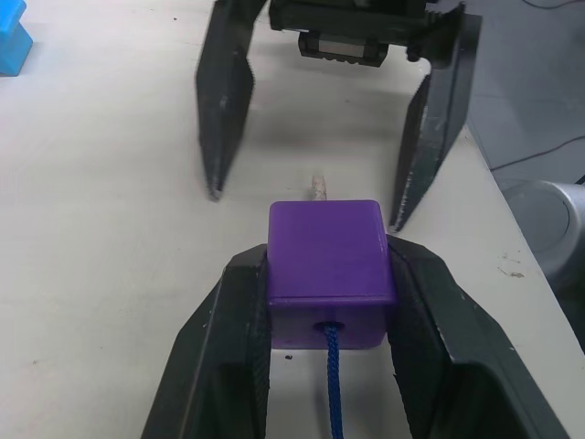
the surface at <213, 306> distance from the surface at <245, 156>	81 mm
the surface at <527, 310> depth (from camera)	112 mm
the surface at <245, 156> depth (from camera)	138 mm
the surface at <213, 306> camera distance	68 mm
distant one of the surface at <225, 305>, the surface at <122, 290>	The surface at <122, 290>
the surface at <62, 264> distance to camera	110 mm
